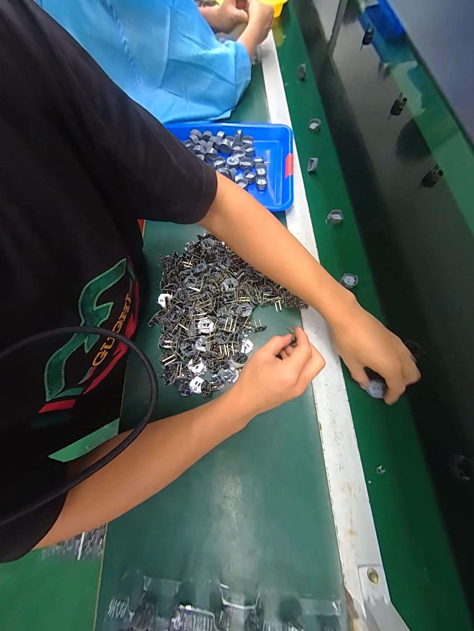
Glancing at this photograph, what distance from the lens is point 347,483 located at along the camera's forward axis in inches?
10.86

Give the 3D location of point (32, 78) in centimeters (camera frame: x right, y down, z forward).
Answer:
(-13.8, -16.0, 13.9)

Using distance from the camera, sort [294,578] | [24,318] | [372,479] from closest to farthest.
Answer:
[24,318], [294,578], [372,479]

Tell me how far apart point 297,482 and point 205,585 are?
156mm

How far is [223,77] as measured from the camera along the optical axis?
1.604ft

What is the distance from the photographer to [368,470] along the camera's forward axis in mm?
291

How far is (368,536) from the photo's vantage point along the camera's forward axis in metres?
0.257

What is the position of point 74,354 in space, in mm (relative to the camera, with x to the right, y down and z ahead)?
(-167, 40, 213)

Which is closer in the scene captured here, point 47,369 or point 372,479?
point 47,369

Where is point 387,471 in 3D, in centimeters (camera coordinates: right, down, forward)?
(20.9, 21.6, 28.6)

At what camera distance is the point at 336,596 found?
0.240m

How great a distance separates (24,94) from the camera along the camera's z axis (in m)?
0.138

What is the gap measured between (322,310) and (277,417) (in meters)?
0.170

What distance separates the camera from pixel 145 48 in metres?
0.435

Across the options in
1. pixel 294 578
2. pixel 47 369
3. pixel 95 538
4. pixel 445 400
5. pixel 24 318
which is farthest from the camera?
pixel 95 538

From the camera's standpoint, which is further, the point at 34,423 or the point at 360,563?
the point at 360,563

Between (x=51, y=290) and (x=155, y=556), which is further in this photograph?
(x=155, y=556)

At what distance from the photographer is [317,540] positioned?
25.8 centimetres

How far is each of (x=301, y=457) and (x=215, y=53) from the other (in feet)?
2.683

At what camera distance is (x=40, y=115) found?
14.7 cm

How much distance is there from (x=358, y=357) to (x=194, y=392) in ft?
0.790

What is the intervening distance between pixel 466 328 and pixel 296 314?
41.7 centimetres

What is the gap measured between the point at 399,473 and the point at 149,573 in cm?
34.4
